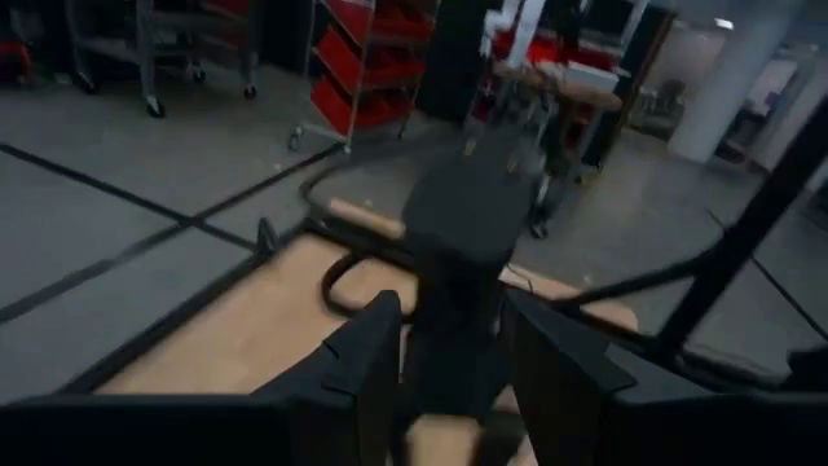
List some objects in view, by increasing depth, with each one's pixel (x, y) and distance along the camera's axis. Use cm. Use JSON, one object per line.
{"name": "wooden workbench", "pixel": [276, 316], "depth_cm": 64.8}
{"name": "wooden workbench", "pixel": [556, 86], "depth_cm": 240.5}
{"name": "metal rolling cart", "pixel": [365, 65], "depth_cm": 278.2}
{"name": "red storage bin", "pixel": [386, 66], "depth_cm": 304.3}
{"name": "red storage bin", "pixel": [374, 108], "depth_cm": 314.4}
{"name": "metal rolling cart", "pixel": [158, 33], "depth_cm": 314.8}
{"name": "white column", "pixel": [754, 38], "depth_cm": 460.0}

